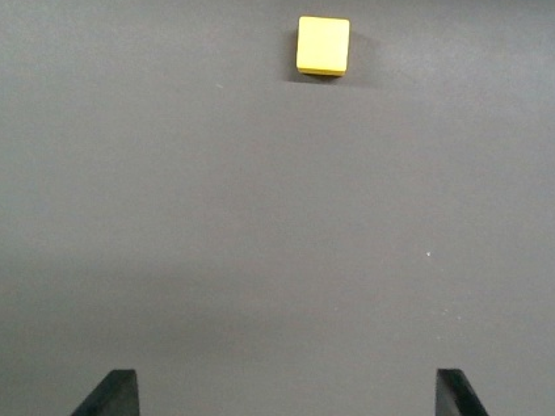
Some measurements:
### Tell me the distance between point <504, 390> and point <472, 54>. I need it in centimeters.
39.4 cm

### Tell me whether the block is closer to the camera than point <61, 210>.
yes

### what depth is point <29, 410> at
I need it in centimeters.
64.8 cm

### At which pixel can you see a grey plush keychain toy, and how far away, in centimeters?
I can't tell, because I don't see any grey plush keychain toy.

